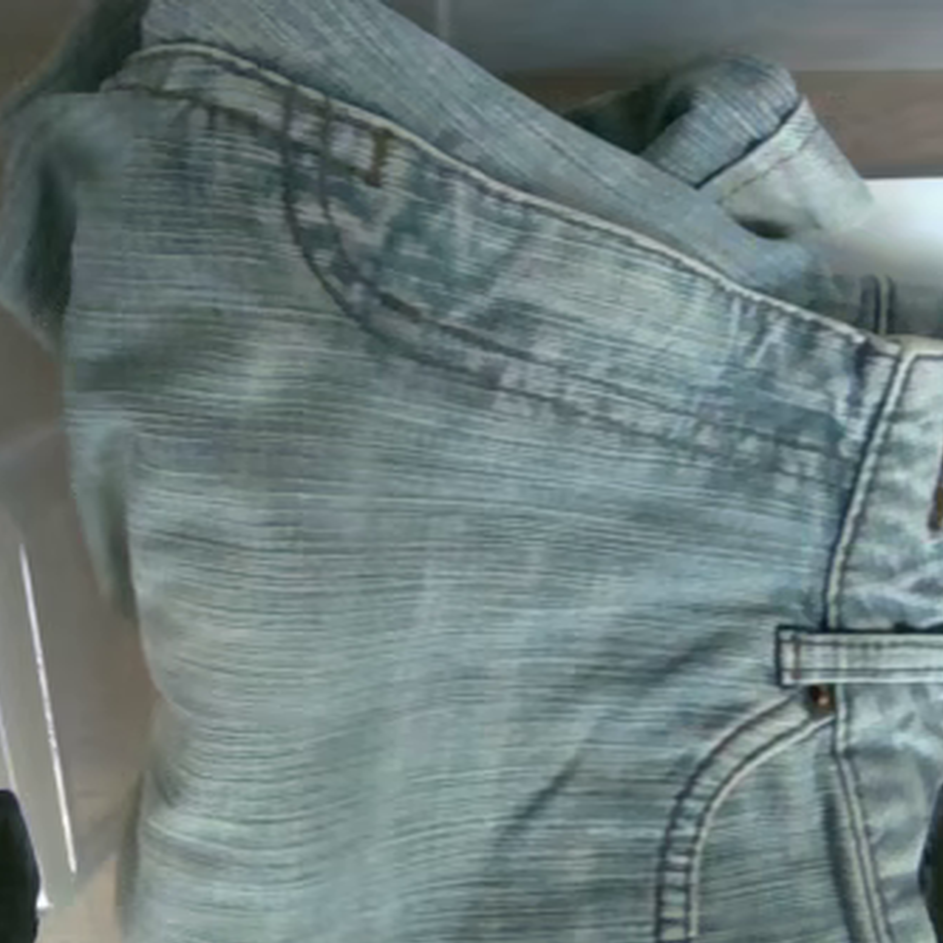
Can you tell me the distance from the gripper's fingers to the jeans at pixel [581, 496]?
(A) 8 inches
(B) 4 inches
B
